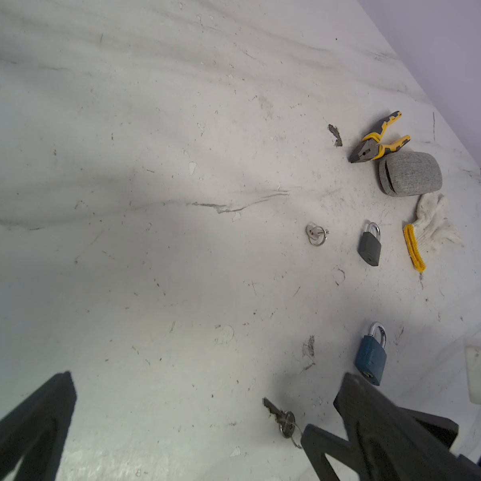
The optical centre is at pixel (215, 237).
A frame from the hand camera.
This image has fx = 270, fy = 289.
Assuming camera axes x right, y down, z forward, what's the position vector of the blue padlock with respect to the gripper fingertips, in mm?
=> (174, 71, 197)
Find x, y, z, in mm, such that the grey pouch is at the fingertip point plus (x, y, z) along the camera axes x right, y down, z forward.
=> (275, -132, 275)
